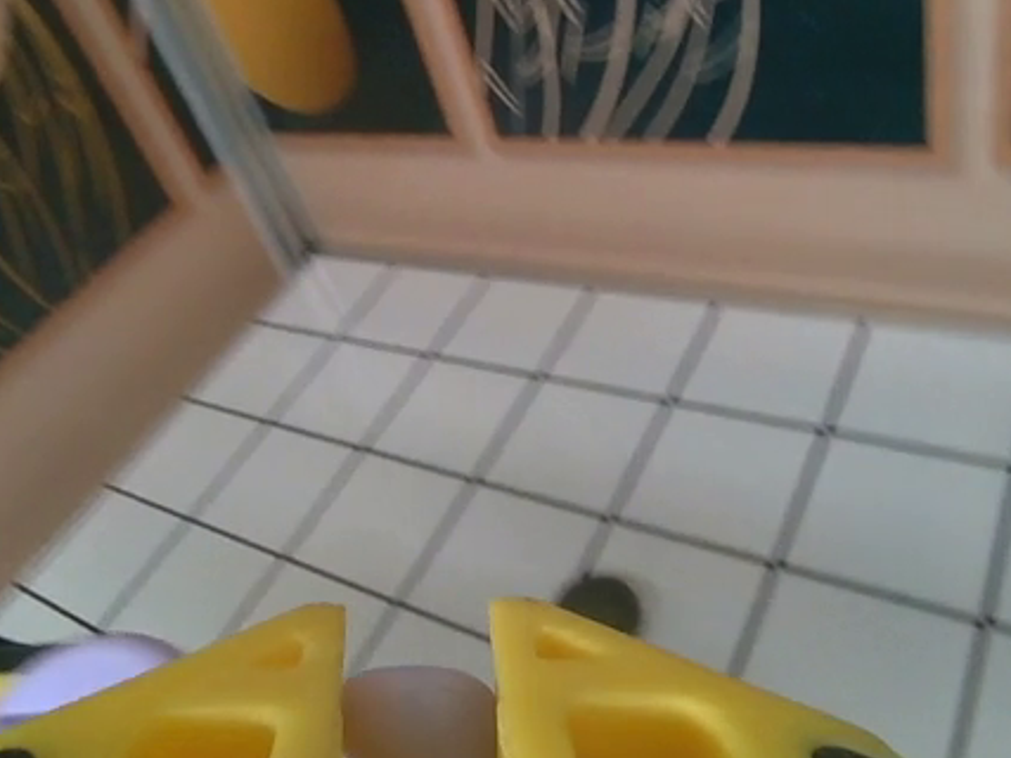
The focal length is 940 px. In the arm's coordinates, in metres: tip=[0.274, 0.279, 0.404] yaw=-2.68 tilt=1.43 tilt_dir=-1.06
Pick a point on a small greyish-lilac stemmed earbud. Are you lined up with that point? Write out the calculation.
Small greyish-lilac stemmed earbud: pixel (417, 740)
Going straight down, the gripper lands at: (421, 655)
Offset right in the image ~ -0.001 m
Offset up in the image ~ -0.008 m
Image right, in the arm's axes = (cos(yaw), sin(yaw)) = (cos(-2.68), sin(-2.68)) = (-0.895, -0.445)
Image up, in the arm's axes = (-sin(yaw), cos(yaw)) = (0.445, -0.895)
Move = offset right * image right + offset up * image up = -0.001 * (-0.895, -0.445) + (-0.008) * (0.445, -0.895) = (-0.003, 0.008) m
Target = tip + move = (0.274, 0.279) + (-0.003, 0.008) = (0.271, 0.287) m
Length of the move = sqrt((-0.003)**2 + 0.008**2) = 0.009 m
Lined up (within 0.02 m)? 0.009 < 0.02, so yes
